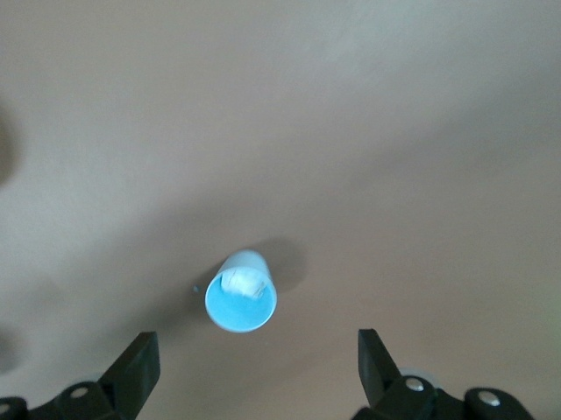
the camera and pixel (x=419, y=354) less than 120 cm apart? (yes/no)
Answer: Yes
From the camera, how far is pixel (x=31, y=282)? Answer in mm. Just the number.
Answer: 434
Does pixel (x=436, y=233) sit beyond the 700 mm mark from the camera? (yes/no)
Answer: No
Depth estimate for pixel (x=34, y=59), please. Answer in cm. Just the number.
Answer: 37
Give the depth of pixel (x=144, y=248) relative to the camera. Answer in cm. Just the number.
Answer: 43
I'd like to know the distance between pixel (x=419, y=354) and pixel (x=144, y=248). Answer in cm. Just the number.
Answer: 41
